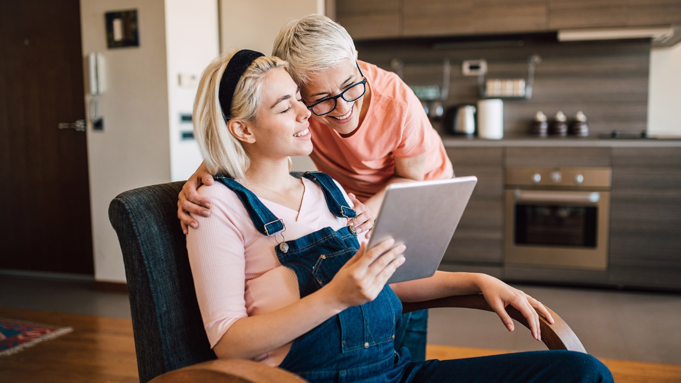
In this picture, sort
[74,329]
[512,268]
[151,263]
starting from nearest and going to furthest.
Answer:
[151,263]
[74,329]
[512,268]

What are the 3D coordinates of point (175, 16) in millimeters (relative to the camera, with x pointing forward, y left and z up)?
(3443, 1023, 1086)

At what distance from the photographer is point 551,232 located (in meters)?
3.52

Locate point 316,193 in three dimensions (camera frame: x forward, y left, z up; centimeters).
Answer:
(135, 6, -1)

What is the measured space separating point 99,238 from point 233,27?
1.68 m

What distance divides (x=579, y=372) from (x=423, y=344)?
0.78 meters

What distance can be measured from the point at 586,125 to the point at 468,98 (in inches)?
33.1

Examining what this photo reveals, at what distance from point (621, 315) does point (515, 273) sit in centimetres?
71

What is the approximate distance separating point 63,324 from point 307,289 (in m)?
2.44

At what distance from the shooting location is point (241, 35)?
380 centimetres

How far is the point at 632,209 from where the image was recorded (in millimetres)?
3371

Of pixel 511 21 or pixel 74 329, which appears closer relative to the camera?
pixel 74 329

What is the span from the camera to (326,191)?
4.44 ft

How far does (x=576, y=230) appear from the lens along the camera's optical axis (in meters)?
3.48

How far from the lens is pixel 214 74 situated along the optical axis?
3.92 ft

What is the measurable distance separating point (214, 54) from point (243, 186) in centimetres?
286

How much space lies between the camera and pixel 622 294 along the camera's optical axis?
340cm

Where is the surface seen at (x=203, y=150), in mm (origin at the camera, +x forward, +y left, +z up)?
(1232, 305, 92)

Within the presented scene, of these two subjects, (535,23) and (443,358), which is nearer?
(443,358)

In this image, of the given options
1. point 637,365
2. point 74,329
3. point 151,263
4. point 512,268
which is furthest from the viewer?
point 512,268

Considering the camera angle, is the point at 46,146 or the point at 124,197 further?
the point at 46,146

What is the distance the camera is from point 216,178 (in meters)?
1.18

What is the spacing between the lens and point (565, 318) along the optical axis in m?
2.95
